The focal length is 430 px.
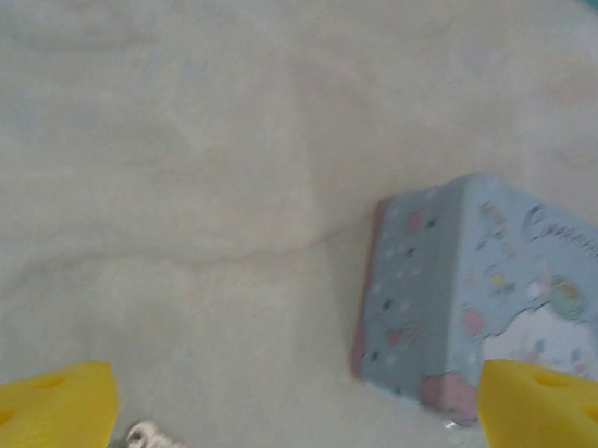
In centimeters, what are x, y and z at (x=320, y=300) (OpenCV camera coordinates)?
(1.3, 4.6, 25.9)

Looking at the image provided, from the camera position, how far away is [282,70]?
0.262m

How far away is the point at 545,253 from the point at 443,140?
116 mm

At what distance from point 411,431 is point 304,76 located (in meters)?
0.241

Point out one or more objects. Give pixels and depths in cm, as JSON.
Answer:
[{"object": "key", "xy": [144, 438], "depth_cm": 20.4}, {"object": "tin", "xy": [495, 286], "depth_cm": 22.3}]

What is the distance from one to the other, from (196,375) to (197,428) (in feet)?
0.087

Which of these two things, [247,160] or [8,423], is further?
[247,160]

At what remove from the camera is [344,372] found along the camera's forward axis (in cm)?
26.2

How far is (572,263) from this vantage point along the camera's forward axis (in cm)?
25.8

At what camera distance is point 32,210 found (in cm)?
19.1

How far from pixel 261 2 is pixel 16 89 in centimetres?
14.7

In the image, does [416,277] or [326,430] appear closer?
[416,277]

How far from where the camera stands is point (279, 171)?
254mm

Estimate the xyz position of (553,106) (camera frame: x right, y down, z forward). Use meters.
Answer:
(0.240, -0.111, 0.401)

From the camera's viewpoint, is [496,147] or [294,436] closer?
[294,436]

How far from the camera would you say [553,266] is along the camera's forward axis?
249 millimetres

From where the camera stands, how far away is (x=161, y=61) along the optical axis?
0.744ft

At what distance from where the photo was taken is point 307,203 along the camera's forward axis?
0.857 ft
